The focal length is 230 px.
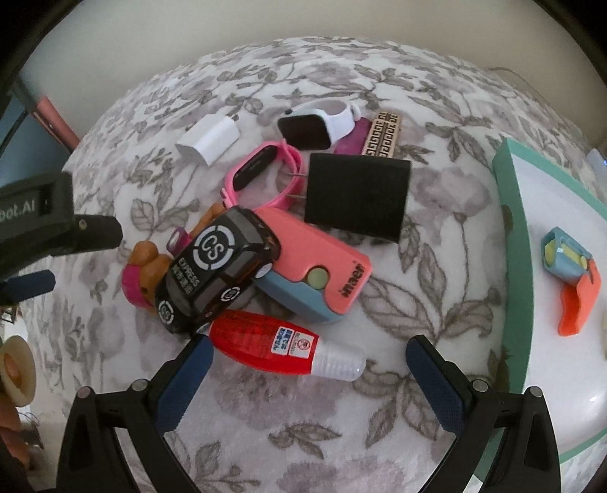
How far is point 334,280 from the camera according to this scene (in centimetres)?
10.8

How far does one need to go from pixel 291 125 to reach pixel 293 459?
21.3 centimetres

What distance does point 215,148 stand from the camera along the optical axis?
0.542 ft

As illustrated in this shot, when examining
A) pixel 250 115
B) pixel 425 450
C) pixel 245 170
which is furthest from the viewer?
pixel 250 115

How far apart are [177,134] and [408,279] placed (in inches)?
10.80

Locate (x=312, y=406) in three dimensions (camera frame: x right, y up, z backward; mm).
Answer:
(2, -74, -108)

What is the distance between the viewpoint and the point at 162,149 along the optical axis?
0.201m

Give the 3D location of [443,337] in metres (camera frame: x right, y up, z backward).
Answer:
(0.075, -0.039, -0.110)

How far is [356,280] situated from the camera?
4.19 inches

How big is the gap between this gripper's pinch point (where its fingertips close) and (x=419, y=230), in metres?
0.090

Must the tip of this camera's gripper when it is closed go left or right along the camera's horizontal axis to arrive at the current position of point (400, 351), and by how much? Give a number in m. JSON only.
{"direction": "right", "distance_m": 0.048}

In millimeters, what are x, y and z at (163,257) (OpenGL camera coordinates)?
(-88, 6, -123)

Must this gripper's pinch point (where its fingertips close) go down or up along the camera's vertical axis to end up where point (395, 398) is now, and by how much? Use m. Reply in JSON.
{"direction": "down", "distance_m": 0.033}

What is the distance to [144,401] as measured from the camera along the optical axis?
5.4 centimetres

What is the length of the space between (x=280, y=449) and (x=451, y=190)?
199 mm

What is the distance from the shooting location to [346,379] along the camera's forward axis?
0.100 meters

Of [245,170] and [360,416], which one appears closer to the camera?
[360,416]

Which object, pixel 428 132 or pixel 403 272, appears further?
pixel 428 132

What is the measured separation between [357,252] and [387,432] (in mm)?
99

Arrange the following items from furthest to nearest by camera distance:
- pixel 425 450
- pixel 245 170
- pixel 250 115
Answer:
pixel 250 115 > pixel 245 170 > pixel 425 450

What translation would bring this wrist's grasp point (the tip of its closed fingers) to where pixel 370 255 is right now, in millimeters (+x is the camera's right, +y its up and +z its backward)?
(35, 43, -2)

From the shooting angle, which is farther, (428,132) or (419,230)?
(428,132)

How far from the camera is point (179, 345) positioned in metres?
0.128

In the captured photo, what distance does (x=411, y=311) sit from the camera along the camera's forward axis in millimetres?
118

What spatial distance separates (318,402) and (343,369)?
0.098 ft

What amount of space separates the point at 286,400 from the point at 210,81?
41.6 centimetres

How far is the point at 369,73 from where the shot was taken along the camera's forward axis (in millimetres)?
199
